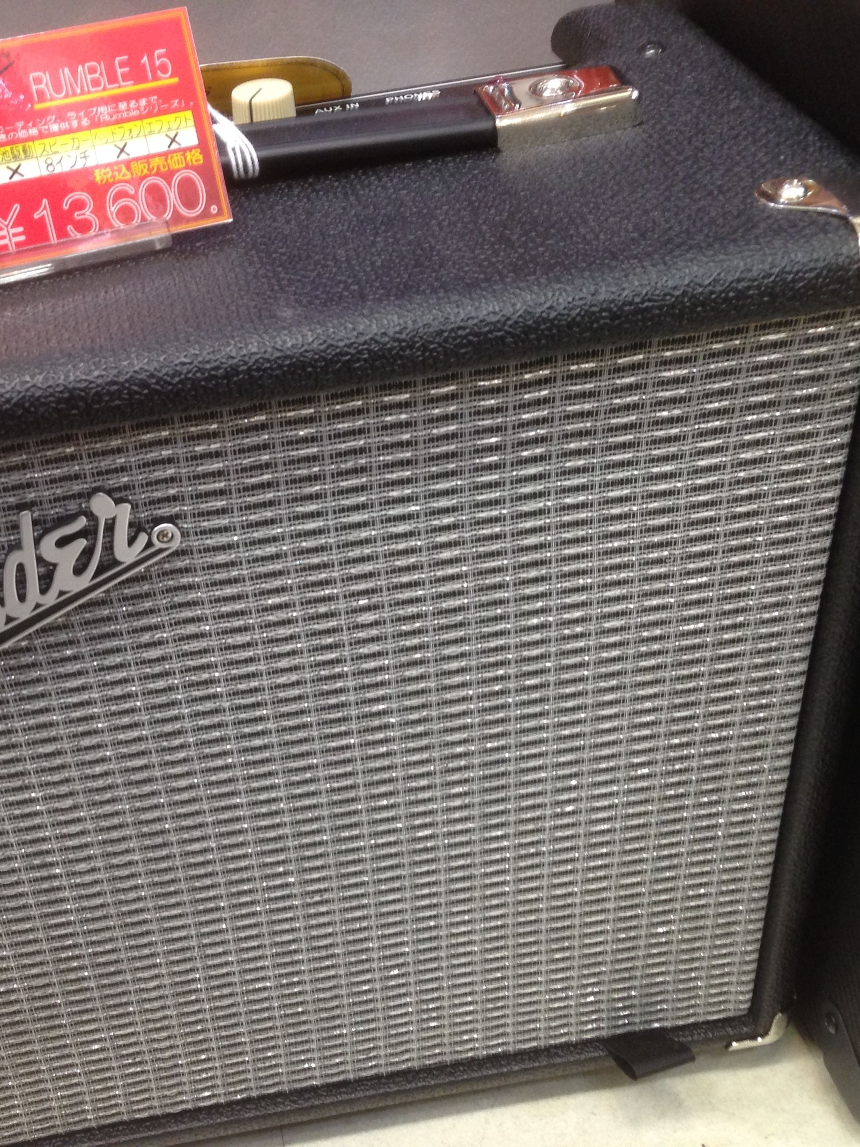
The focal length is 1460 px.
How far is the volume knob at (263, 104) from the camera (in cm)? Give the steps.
Endpoints: (231, 101), (295, 101)
True size ≈ 2.3 cm
Apparent size = 295 - 231 = 64 px
Depth = focal length * true size / apparent size = 1460 * 2.3 / 64 = 52.5 cm
